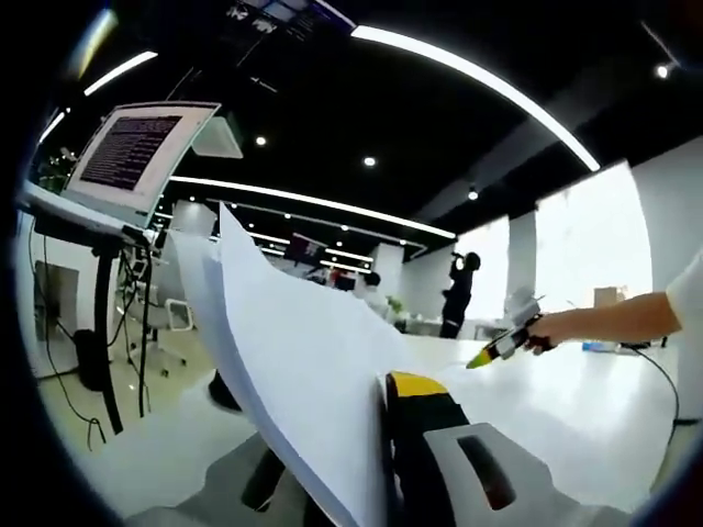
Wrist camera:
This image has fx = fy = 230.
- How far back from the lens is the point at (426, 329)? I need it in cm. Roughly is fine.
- 354 cm, roughly.
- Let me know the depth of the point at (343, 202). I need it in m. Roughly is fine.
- Looks like 4.55 m.
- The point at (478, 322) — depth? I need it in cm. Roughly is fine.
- Around 311 cm.
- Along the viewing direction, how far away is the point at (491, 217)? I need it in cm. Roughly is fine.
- The depth is 390 cm.
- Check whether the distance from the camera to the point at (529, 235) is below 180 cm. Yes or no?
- No
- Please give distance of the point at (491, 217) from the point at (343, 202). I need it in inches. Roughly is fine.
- I get 115 in.
